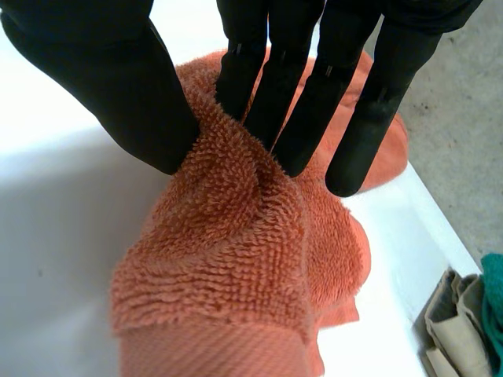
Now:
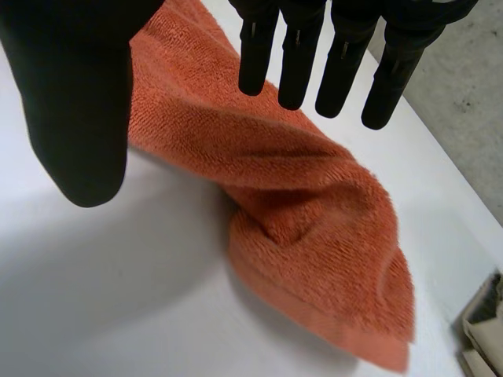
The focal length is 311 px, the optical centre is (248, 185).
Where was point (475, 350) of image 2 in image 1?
[437, 349]
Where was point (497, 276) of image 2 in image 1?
[451, 273]
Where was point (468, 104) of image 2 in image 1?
[426, 107]
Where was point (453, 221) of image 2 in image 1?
[412, 219]
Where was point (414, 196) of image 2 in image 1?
[378, 194]
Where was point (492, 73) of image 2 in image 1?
[448, 79]
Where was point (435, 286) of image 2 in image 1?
[399, 284]
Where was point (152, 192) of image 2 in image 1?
[92, 174]
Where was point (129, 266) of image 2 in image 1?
[55, 265]
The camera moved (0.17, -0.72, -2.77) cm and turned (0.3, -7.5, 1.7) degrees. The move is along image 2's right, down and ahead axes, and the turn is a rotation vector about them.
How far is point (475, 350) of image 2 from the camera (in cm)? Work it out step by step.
Same point in image 1: (437, 349)
Lens distortion: small
With the camera's turn undone = (437, 349) rotated by (-0.3, 7.5, -1.7) degrees = (504, 360)
Parallax in x = 504 - 475 = 29 px
Pixels from centre = 504 - 248 = 256 px
Depth = (focal length * move right - pixels from centre * move ahead) / parallax = (311 * 0.17 - 256 * (-2.77)) / 29 = (52.87 - (-709.12)) / 29 = 761.99 / 29 = 26.3 cm
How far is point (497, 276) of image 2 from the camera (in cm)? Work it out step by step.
Same point in image 1: (451, 273)
Lens distortion: small
With the camera's turn undone = (451, 273) rotated by (-0.3, 7.5, -1.7) degrees = (518, 277)
Parallax in x = 518 - 497 = 21 px
Pixels from centre = 518 - 248 = 270 px
Depth = (focal length * move right - pixels from centre * move ahead) / parallax = (311 * 0.17 - 270 * (-2.77)) / 21 = (52.87 - (-747.9)) / 21 = 800.77 / 21 = 38.1 cm
